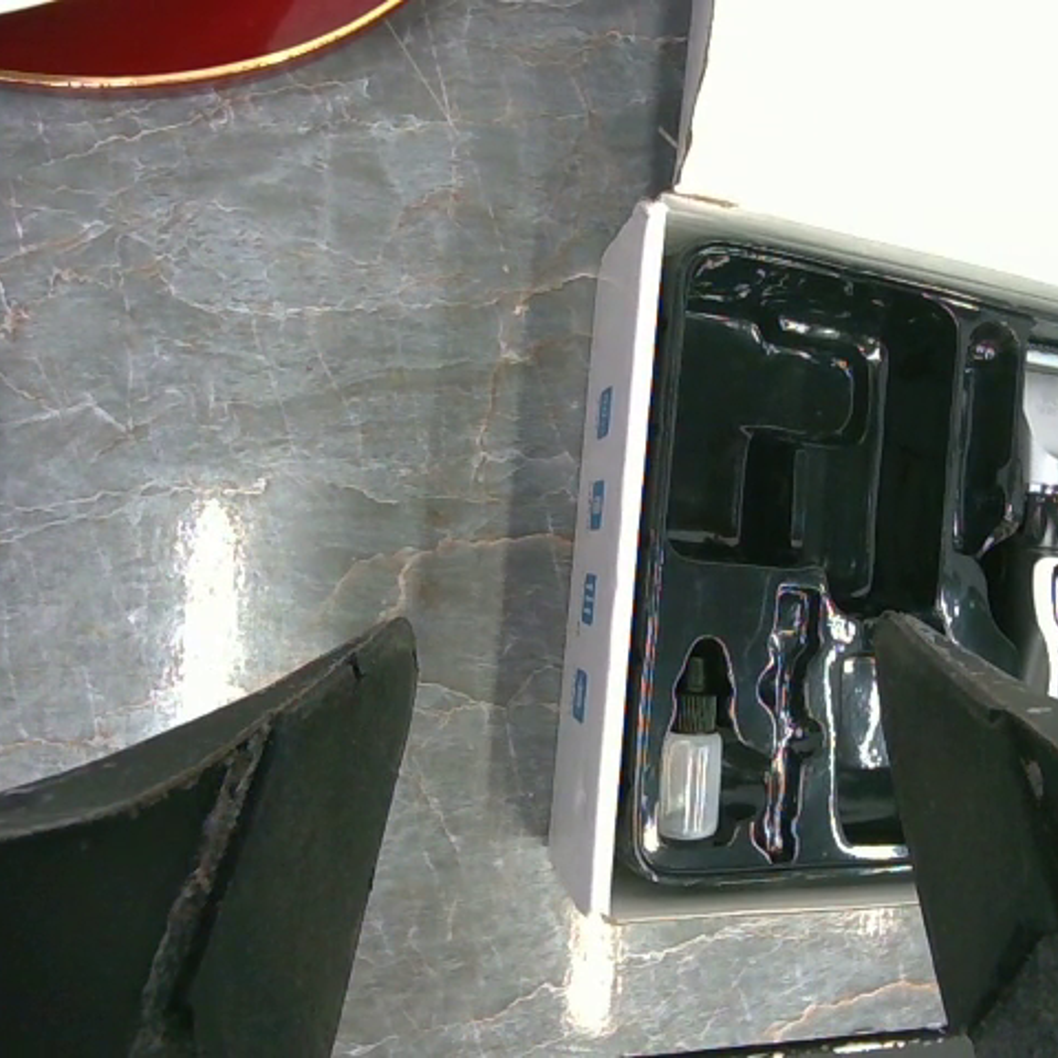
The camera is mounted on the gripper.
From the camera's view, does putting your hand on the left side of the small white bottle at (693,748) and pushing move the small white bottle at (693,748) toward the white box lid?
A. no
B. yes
B. yes
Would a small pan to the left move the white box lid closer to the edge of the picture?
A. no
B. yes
B. yes
